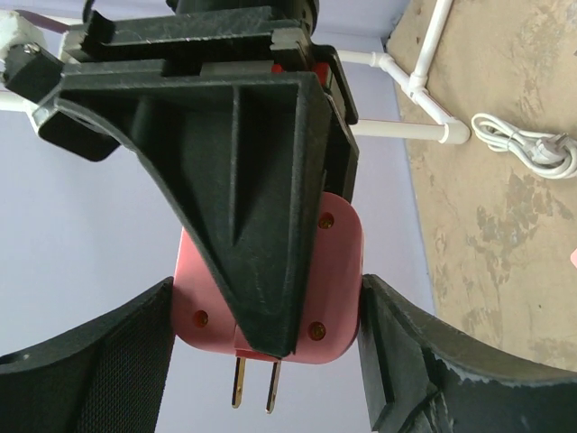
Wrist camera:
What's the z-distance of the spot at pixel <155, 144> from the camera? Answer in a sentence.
The distance between the lens and the spot at pixel <155, 144> is 128 mm.

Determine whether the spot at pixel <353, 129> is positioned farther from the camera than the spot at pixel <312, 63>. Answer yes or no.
Yes.

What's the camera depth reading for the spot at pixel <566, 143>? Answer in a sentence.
The spot at pixel <566, 143> has a depth from the camera of 443 mm.

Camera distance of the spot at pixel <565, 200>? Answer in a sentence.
The spot at pixel <565, 200> has a depth from the camera of 462 mm.

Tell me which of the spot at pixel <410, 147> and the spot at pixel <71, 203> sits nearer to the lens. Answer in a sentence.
Of the spot at pixel <410, 147> and the spot at pixel <71, 203>, the one in front from the camera's view is the spot at pixel <71, 203>.

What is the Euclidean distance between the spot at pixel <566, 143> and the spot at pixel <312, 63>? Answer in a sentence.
The segment joining the spot at pixel <566, 143> and the spot at pixel <312, 63> has a length of 454 mm.

